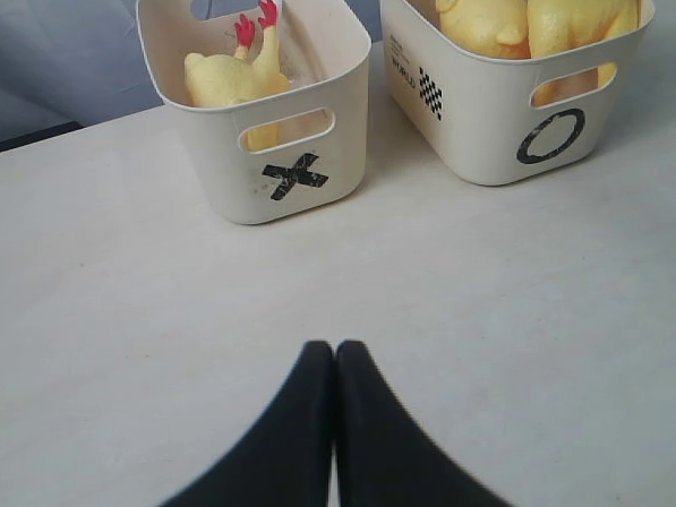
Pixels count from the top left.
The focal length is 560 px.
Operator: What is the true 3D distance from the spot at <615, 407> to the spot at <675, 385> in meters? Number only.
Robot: 0.048
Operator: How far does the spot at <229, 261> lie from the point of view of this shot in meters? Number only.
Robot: 0.498
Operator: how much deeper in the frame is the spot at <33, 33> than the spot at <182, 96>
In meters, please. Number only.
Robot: 0.223
